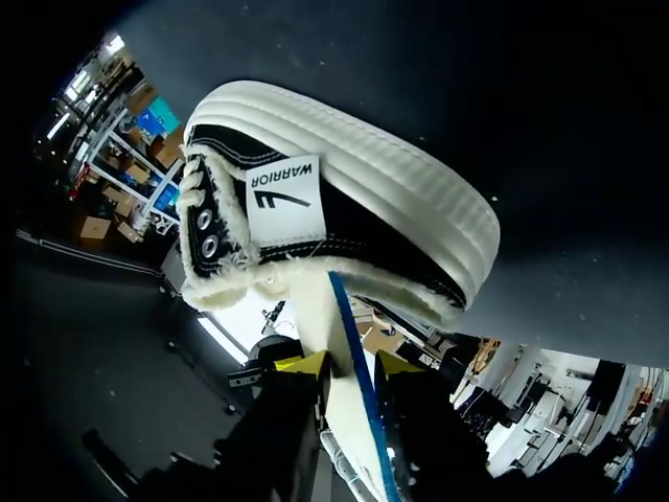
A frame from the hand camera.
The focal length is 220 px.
Along the viewing direction, how far away is pixel <452, 210>, in centimetres? No need to be exact. Just the number.
Answer: 7
Camera distance of pixel <188, 336>, in centimetres? No need to be exact. Just the number.
Answer: 257
What's the distance between pixel <229, 421> and pixel <396, 87>, in centimetres? No need to be exact. Just the number.
Answer: 381
Who is nearer to the camera, pixel <509, 326> or pixel <396, 87>?
Answer: pixel <396, 87>
How far is pixel <229, 421> from me, looking through this camera, in centimetres? No need to be exact. Just the number.
Answer: 235
How much distance separates the camera from pixel <211, 395>, in centimetres? No need to be exact. Just the number.
Answer: 240
What is the direct line distance between pixel <452, 210> and pixel <509, 326>, in centimetres? No need to be exact. Just the number.
Answer: 16
Guess how far pixel <529, 314> is from the lens. [centimetres] No need to be exact. Just the number.
Answer: 11
